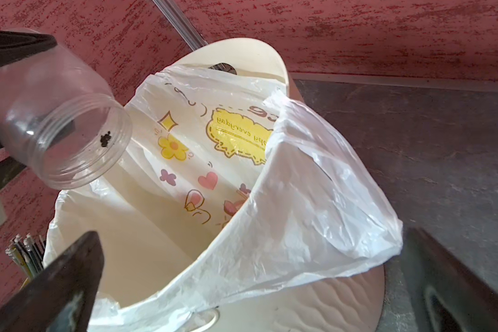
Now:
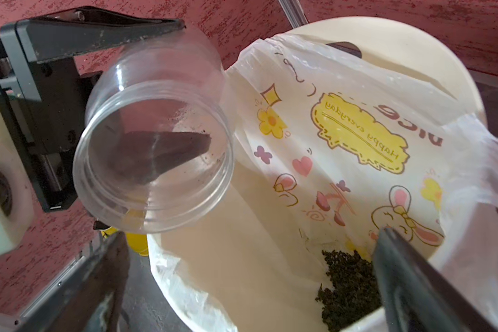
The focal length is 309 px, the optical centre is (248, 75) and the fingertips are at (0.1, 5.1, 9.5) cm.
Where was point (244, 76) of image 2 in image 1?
[141, 110]
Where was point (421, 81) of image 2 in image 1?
[271, 80]
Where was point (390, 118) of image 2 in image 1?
[261, 116]
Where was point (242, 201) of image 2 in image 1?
[158, 230]
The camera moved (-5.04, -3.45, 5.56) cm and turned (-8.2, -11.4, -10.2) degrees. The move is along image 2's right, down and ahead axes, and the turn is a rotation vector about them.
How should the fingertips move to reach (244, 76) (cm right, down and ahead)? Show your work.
Same point in image 1: (141, 110)
Lens distortion: small
Corrected for the turn = (141, 110) rotated by (8.2, 11.4, 10.2) degrees = (206, 52)
Shift in x = 206 - 244 = -38 px
Pixels from centre = 206 - 248 = -42 px
Depth = (focal length * move right - pixels from centre * move ahead) / shift = (309 * (-5.04) - (-42) * 5.56) / (-38) = (-1557.36 - (-233.52)) / (-38) = -1323.84 / (-38) = 34.8 cm
Right of the camera = (x - centre x) * depth / focal length = (244 - 248) * 34.8 / 309 = -0.5 cm
Down from the camera = (y - centre y) * depth / focal length = (76 - 75) * 34.8 / 309 = 0.1 cm
From the fingertips = (right, down, depth) - fingertips = (-0.5, 0.1, 34.8) - (0.1, 5.1, 9.5) = (-0.6, -5.0, 25.3) cm
Is that point where the fingertips would close? no
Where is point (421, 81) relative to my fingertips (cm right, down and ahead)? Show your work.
Same point in image 1: (271, 80)
Lens distortion: small
Corrected for the turn = (271, 80) rotated by (8.2, 11.4, 10.2) degrees = (337, 45)
Shift in x = 337 - 421 = -84 px
Pixels from centre = 337 - 248 = 89 px
Depth = (focal length * move right - pixels from centre * move ahead) / shift = (309 * (-5.04) - 89 * 5.56) / (-84) = (-1557.36 - 494.84) / (-84) = -2052.2 / (-84) = 24.4 cm
Right of the camera = (x - centre x) * depth / focal length = (421 - 248) * 24.4 / 309 = 13.7 cm
Down from the camera = (y - centre y) * depth / focal length = (81 - 75) * 24.4 / 309 = 0.5 cm
From the fingertips = (right, down, depth) - fingertips = (13.7, 0.5, 24.4) - (0.1, 5.1, 9.5) = (13.6, -4.6, 14.9) cm
Is that point where the fingertips would close? no
